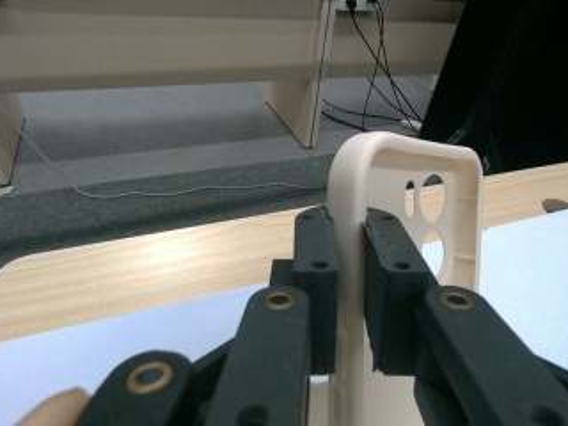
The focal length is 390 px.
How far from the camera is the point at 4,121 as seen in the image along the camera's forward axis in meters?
1.485

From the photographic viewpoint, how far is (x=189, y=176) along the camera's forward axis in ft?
4.964

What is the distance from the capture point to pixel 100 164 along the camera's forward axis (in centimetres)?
153.4

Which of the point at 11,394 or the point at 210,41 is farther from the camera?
the point at 210,41

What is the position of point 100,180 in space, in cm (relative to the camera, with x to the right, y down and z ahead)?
(-66.8, -12.0, 145.4)

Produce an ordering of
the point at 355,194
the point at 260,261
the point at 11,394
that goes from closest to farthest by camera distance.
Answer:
the point at 355,194 → the point at 11,394 → the point at 260,261

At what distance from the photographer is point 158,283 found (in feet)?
0.984

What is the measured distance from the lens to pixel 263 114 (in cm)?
198.0

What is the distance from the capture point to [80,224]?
4.160 feet

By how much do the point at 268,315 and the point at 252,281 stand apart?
9.60 inches

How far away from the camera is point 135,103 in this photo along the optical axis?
6.439 feet

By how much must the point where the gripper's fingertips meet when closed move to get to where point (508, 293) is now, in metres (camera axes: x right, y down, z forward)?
(0.156, 0.055, 0.173)

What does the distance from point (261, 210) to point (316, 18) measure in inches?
28.35

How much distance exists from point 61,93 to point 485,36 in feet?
6.300

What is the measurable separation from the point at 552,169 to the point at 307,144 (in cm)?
128.9

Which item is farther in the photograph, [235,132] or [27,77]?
[235,132]

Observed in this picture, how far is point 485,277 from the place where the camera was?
297mm

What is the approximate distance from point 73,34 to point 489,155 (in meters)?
1.430

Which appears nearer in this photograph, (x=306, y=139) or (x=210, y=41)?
(x=210, y=41)

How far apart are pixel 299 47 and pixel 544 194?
1.188m

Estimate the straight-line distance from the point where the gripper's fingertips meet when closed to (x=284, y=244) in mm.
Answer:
232

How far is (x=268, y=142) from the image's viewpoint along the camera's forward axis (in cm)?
175.0

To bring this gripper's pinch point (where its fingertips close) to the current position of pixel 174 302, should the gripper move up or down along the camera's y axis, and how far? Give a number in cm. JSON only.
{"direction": "down", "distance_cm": 5.8}

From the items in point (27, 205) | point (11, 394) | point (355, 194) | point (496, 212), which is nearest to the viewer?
point (355, 194)

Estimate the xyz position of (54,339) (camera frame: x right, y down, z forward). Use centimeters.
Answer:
(-13.7, 7.6, 24.0)

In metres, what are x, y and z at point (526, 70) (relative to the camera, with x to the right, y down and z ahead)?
(0.785, -0.464, 1.186)

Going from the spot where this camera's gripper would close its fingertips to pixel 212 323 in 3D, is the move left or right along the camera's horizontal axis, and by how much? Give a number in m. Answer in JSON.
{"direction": "left", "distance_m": 0.064}
